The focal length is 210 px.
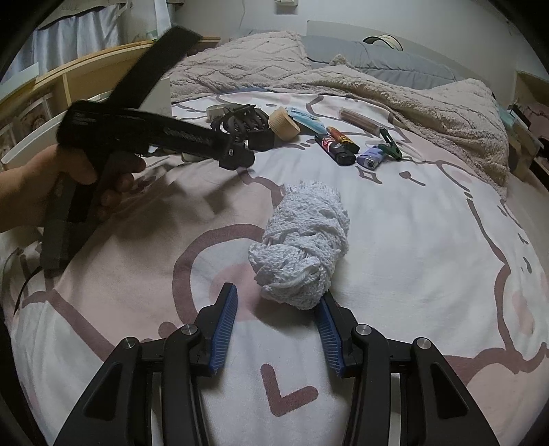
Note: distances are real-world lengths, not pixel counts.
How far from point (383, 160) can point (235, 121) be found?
19.7 cm

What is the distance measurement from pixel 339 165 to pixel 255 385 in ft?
0.701

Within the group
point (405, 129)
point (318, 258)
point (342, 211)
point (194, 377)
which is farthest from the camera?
point (405, 129)

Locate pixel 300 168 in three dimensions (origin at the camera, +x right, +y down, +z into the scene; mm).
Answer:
(24, -68, 204)

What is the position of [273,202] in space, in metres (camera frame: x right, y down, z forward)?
(-0.003, -0.027, 0.165)

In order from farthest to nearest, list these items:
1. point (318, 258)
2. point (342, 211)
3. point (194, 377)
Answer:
point (342, 211), point (318, 258), point (194, 377)

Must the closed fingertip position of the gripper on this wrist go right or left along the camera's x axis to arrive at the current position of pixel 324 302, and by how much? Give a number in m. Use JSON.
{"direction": "right", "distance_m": 0.022}

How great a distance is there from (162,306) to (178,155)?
21.4cm

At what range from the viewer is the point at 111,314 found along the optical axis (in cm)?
9.0

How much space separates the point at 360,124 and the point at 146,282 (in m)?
0.391

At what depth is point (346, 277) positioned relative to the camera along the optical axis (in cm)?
11.8

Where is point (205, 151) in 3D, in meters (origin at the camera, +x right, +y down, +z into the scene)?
(-0.048, -0.057, 0.128)

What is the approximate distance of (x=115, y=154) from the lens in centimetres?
10.1

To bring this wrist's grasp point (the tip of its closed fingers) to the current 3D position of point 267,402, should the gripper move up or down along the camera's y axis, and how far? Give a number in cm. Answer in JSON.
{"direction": "down", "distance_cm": 3.0}

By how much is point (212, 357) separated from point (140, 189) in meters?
0.191

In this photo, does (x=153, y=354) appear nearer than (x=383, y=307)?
Yes

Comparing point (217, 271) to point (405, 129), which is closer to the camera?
point (217, 271)

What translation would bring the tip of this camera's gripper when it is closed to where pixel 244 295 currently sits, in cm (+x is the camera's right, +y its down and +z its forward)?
(-1.8, -0.5, -2.1)

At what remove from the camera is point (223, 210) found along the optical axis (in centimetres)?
15.8

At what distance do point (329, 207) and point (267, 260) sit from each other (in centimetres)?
4.4

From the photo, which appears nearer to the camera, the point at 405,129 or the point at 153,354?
the point at 153,354

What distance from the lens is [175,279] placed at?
11.3 cm

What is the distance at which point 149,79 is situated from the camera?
88 mm

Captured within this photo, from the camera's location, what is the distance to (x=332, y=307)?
0.092m

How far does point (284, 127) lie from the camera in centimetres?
24.0

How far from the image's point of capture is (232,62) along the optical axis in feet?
1.770

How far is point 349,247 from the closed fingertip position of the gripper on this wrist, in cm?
5.6
